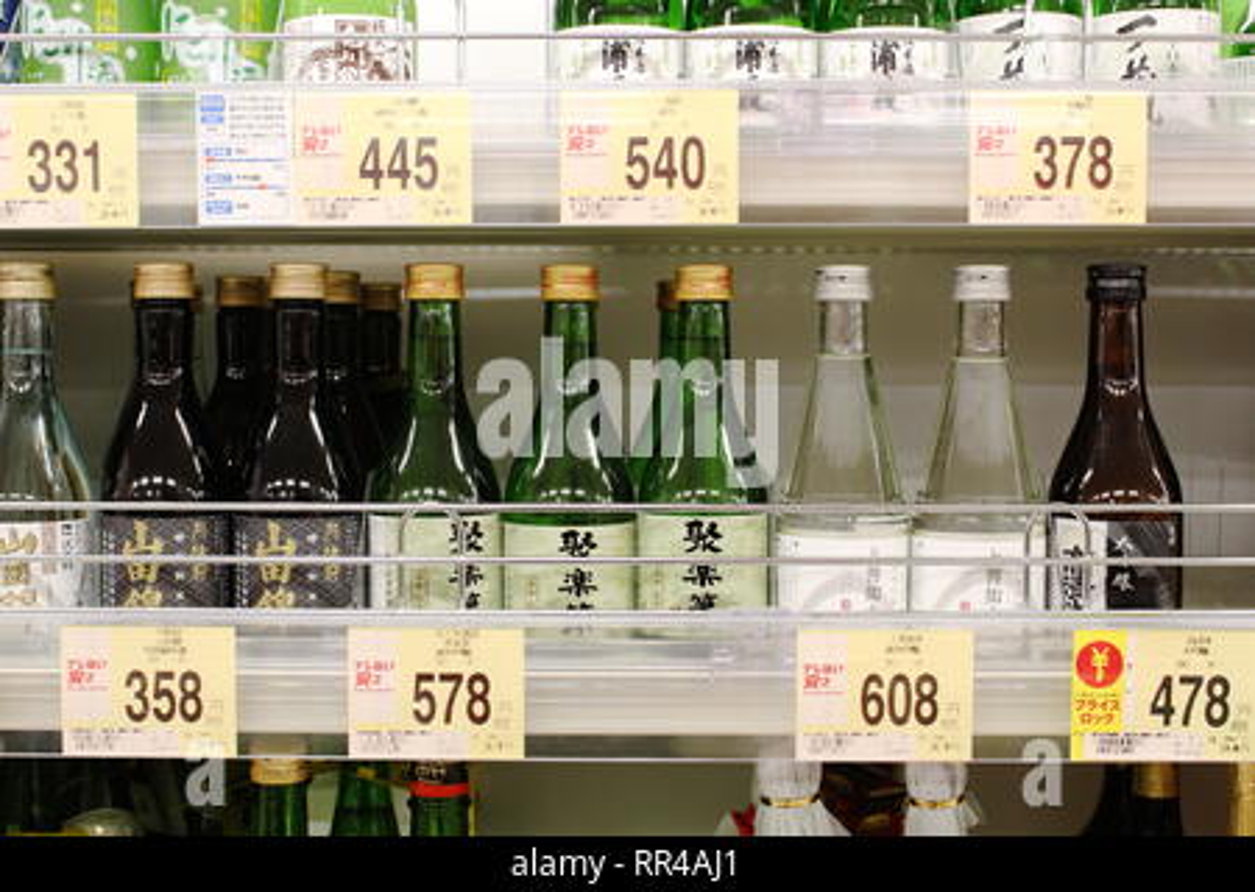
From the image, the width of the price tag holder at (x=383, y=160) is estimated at 7.4 centimetres.
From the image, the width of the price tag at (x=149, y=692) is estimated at 7.4 centimetres.
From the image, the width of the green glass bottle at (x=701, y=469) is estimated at 5.4 centimetres.
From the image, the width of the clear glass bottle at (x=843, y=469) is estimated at 5.3 centimetres.
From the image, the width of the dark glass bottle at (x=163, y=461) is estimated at 5.6 centimetres.
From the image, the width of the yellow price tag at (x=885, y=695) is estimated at 7.3 centimetres.
